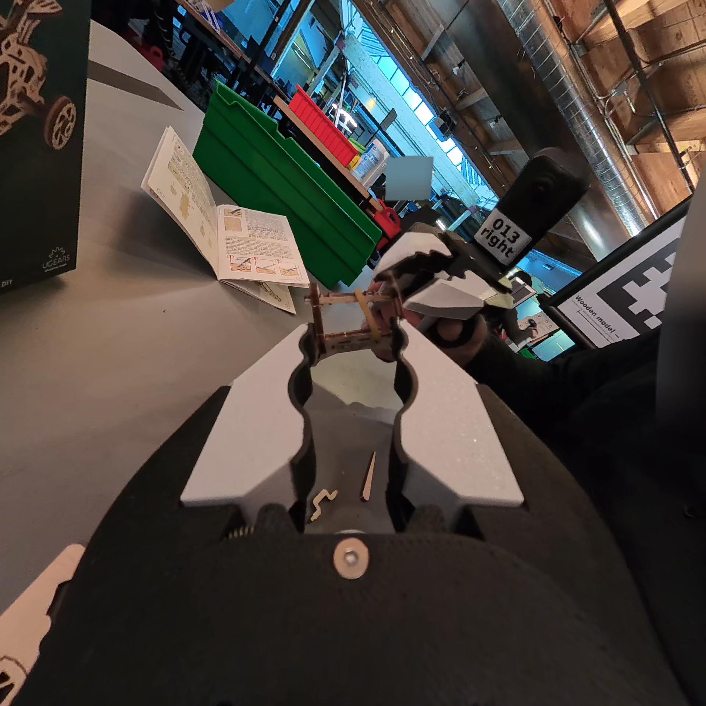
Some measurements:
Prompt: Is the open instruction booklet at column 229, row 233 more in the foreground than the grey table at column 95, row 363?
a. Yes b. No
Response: b

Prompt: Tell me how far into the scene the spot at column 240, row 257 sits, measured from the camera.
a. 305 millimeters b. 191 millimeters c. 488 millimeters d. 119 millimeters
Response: a

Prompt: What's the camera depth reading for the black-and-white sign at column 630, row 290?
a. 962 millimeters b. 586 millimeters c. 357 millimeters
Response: b

